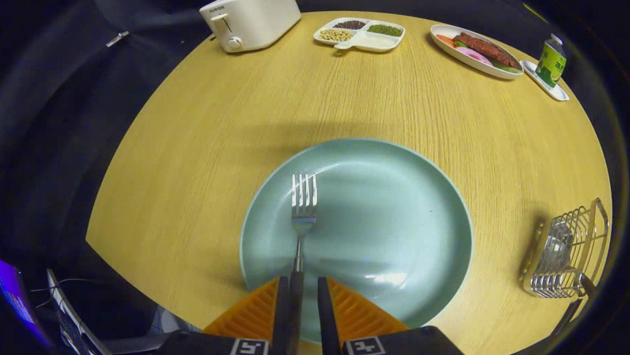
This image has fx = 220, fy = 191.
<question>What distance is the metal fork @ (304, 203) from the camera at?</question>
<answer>217mm</answer>
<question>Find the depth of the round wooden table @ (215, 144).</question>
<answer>294mm</answer>
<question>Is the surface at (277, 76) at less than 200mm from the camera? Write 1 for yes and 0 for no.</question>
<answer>0</answer>
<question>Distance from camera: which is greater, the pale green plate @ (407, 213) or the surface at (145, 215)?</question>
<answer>The surface at (145, 215)</answer>
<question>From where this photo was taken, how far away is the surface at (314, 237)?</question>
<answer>204mm</answer>
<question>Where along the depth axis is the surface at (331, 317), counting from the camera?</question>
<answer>89mm</answer>
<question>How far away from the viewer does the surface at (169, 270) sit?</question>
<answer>223mm</answer>
